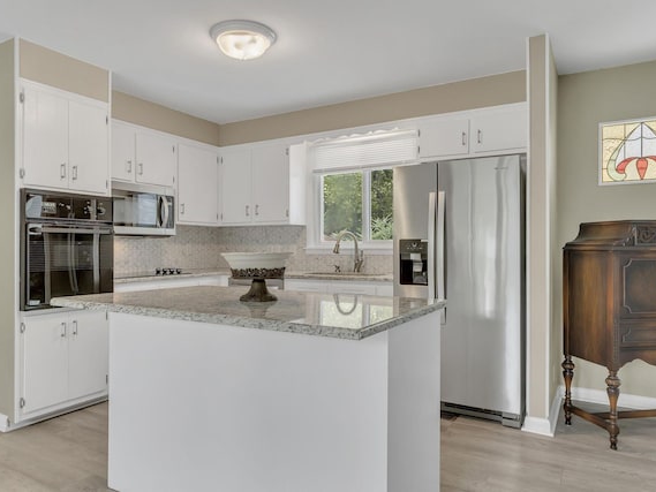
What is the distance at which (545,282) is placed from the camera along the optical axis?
10.2ft

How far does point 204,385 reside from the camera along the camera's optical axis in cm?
206

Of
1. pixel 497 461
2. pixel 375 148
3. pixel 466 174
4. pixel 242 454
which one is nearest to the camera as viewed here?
pixel 242 454

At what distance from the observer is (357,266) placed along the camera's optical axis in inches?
182

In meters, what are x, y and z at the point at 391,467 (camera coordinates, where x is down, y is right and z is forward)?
(0.77, 0.22, 1.69)

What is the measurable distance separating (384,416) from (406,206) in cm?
226

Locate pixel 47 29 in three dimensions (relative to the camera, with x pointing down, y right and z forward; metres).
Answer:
(-1.35, -1.74, 2.97)

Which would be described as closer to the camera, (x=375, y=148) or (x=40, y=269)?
(x=40, y=269)

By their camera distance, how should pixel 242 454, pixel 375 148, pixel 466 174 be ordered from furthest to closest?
pixel 375 148 > pixel 466 174 > pixel 242 454

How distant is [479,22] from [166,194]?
3.06 m

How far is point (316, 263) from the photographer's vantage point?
16.4 feet

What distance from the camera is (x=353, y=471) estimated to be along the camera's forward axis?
1.70 m

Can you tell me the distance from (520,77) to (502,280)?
1603 millimetres

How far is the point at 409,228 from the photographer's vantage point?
366 centimetres

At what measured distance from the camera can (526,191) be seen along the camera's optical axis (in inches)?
132

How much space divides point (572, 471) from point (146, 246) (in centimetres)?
393

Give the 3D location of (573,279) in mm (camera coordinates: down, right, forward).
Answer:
(227, 1666, 3316)

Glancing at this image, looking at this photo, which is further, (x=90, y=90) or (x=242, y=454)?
(x=90, y=90)

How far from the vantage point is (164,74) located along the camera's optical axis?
3.75 meters

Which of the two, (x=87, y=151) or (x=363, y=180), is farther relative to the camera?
(x=363, y=180)

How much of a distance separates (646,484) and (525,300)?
1.20m

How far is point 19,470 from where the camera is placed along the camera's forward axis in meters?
2.58

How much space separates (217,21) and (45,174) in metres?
1.57
